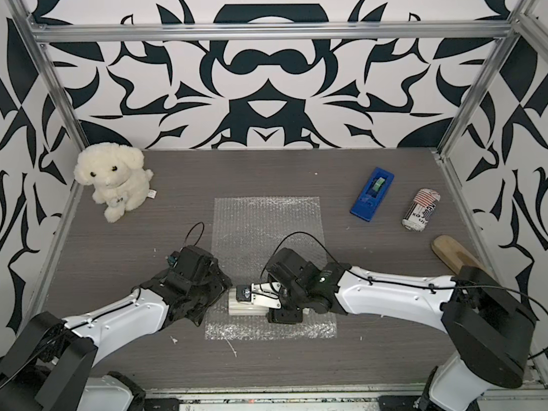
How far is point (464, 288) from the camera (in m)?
0.501
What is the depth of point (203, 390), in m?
0.808
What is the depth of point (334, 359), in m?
0.832
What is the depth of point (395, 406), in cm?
76.4
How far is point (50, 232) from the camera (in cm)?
109.1
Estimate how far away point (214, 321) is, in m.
0.874
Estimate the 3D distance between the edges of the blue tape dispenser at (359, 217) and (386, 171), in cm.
15.8
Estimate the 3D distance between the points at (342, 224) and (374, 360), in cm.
35.7
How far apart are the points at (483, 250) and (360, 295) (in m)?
0.678
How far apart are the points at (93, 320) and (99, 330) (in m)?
0.017
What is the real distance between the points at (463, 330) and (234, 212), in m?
0.702
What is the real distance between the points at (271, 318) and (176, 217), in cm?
42.4
